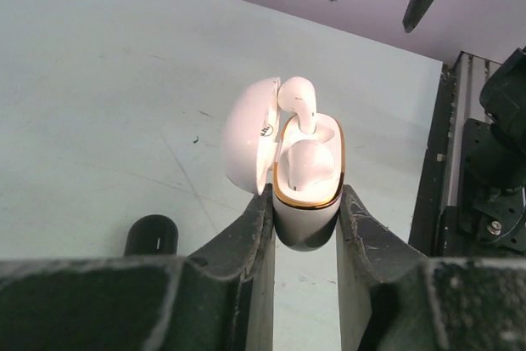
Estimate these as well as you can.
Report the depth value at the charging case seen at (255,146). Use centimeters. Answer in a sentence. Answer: Relative to the camera, the charging case seen at (255,146) sits at a depth of 10.3 centimeters.
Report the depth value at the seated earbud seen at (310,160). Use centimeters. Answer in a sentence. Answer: Relative to the camera, the seated earbud seen at (310,160) sits at a depth of 11.0 centimeters.
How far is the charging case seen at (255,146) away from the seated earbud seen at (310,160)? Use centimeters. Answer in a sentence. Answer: The segment joining the charging case seen at (255,146) and the seated earbud seen at (310,160) has a length of 1.8 centimeters.
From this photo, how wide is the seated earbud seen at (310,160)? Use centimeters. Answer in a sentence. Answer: The true width of the seated earbud seen at (310,160) is 1.4 centimeters.
